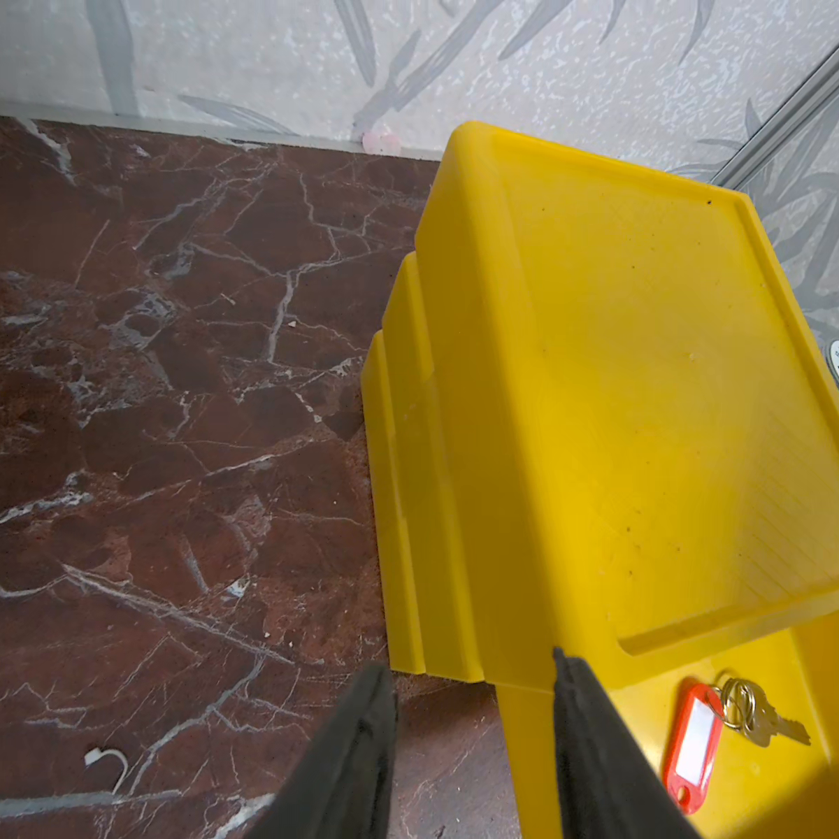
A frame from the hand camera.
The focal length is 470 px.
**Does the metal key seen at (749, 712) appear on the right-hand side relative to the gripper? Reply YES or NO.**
YES

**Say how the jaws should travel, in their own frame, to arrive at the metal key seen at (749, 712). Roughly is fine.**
Move 13 cm right, 13 cm down and 8 cm forward.

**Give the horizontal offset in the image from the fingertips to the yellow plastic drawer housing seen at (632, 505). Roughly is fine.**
About 5 cm right, I think.

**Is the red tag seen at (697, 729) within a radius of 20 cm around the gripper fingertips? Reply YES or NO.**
YES

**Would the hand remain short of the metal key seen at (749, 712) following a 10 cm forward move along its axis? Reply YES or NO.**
NO

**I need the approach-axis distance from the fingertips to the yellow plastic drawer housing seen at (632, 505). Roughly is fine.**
That'd be 7 cm.

